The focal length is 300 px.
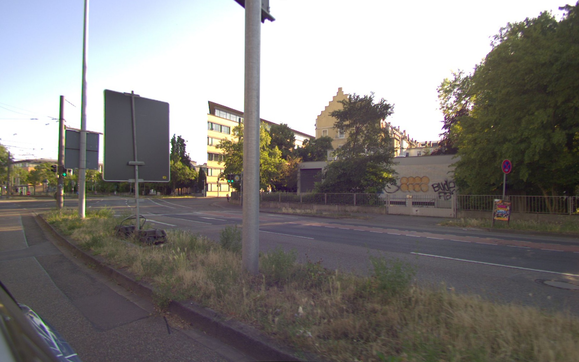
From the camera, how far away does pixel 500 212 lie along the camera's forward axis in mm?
15754

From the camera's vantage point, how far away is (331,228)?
13.3 m

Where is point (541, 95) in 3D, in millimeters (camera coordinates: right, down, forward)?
(12674, -4048, 14863)

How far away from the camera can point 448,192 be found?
2908 cm

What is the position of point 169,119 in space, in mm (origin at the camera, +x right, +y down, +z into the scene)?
(-2979, -1529, 7746)

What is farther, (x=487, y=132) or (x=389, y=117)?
(x=389, y=117)

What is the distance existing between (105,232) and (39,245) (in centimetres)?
182

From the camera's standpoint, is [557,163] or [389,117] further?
[389,117]

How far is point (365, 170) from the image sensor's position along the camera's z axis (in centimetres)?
2165

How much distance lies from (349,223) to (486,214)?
24.0ft

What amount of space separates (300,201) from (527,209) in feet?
49.4

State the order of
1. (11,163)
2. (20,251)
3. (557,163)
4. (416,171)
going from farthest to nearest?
(11,163), (416,171), (557,163), (20,251)

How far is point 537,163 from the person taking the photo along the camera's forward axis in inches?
612

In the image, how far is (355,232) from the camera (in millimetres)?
11484

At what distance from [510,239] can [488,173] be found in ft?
23.4

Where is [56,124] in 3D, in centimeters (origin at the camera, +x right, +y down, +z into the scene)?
(-1650, -388, 2171)

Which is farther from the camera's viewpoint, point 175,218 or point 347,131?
point 347,131

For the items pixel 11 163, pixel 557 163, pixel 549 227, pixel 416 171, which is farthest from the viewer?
pixel 11 163

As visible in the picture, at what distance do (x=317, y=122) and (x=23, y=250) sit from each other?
6294 cm

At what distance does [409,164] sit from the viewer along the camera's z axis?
1221 inches

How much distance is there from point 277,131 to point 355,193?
2655cm

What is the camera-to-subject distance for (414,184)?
30.7 m

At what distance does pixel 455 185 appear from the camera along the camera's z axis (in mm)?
28729
